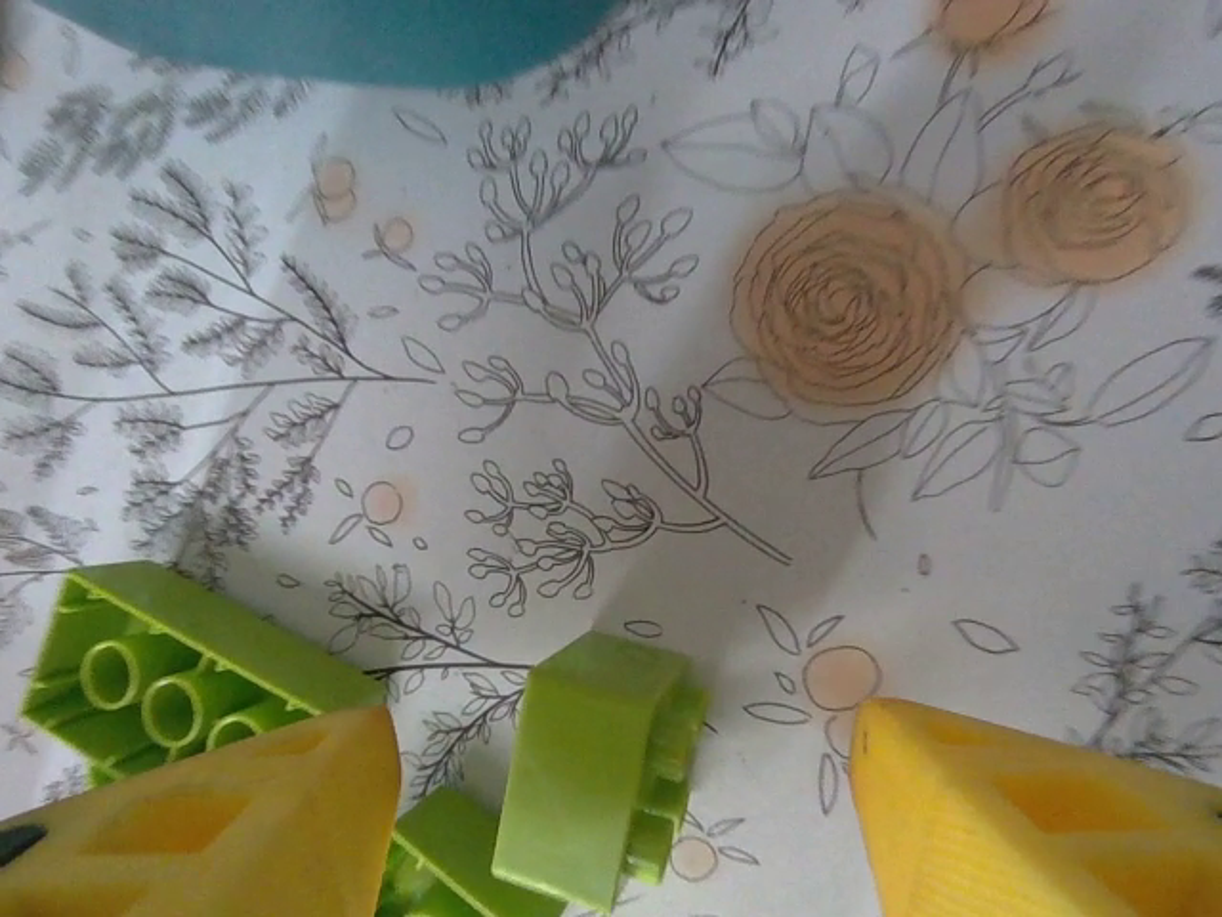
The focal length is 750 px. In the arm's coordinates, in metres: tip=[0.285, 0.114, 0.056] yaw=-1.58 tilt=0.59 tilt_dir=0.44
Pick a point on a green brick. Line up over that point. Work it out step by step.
Green brick: at (596, 765)
Where the gripper would land: (652, 713)
Gap right in the image ≈ -0.008 m
Gap up in the image ≈ -0.007 m
Image right, in the arm's axes = (cos(yaw), sin(yaw)) = (cos(-1.58), sin(-1.58)) = (-0.009, -1.000)
Image up, in the arm's axes = (-sin(yaw), cos(yaw)) = (1.000, -0.009)
Move = gap right × image right + gap up × image up = -0.008 × (-0.009, -1.000) + (-0.007) × (1.000, -0.009) = (-0.007, 0.008) m
New position = tip + move = (0.285, 0.114) + (-0.007, 0.008) = (0.278, 0.122) m
Distance to move = √((-0.007)² + 0.008²) = 0.011 m
Already lined up (within 0.02 m)? 0.011 < 0.02, so yes
